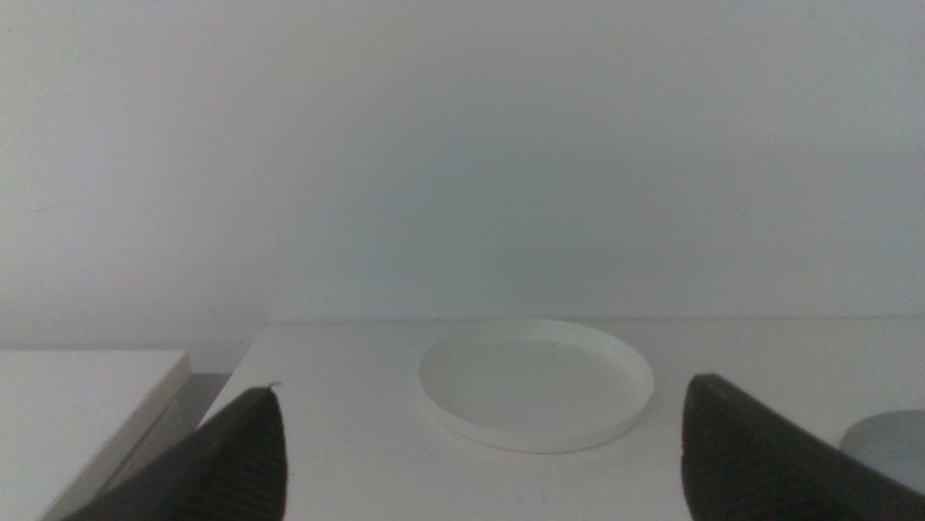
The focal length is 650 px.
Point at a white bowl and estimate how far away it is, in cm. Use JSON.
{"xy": [536, 384], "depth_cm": 53.6}
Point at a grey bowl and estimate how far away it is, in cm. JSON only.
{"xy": [896, 439], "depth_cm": 45.8}
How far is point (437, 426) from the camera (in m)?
0.48
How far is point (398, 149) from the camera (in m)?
0.60
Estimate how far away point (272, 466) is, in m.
0.11
